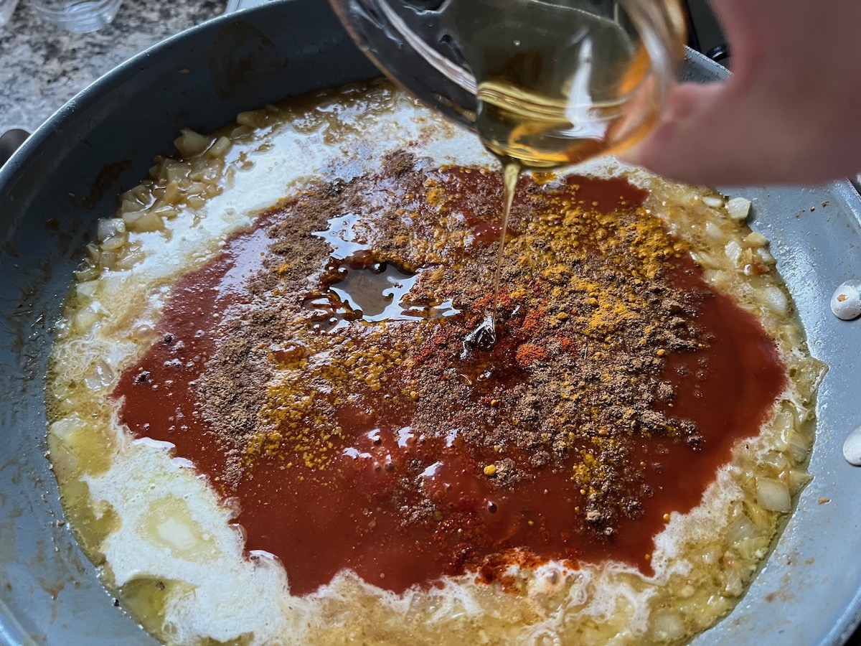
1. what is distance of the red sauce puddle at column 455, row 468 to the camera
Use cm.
~28.5 cm
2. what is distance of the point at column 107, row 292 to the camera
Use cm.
~32.6 cm
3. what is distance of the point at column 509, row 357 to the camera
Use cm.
~30.3 cm
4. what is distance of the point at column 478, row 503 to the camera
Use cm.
~28.1 cm
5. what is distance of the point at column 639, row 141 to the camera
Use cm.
~21.7 cm
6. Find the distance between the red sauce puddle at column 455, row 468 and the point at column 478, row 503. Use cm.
~1.3 cm
